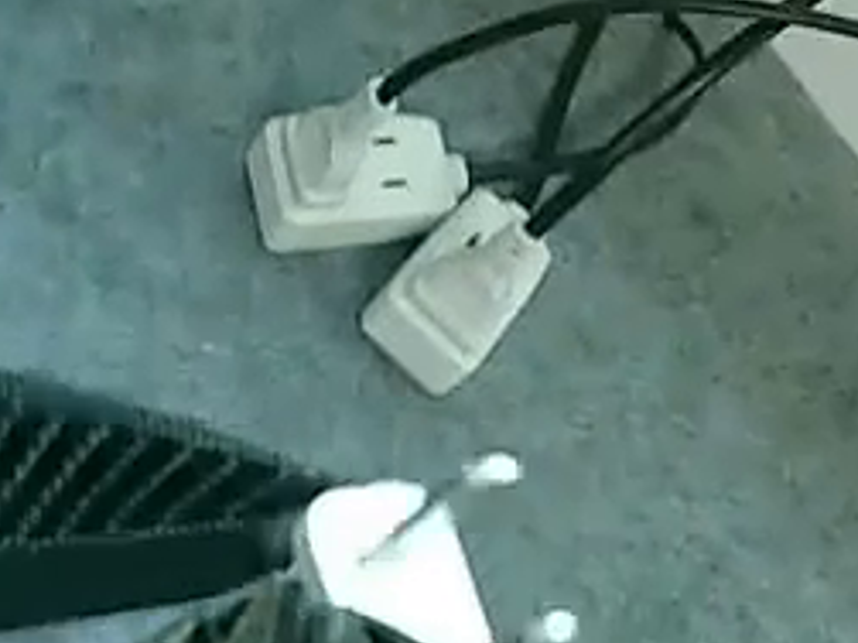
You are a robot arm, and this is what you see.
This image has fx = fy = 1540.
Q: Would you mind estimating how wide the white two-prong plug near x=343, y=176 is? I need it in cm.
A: Looks like 4.8 cm.
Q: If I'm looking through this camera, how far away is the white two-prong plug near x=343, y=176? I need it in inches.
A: Maybe 14.5 in.
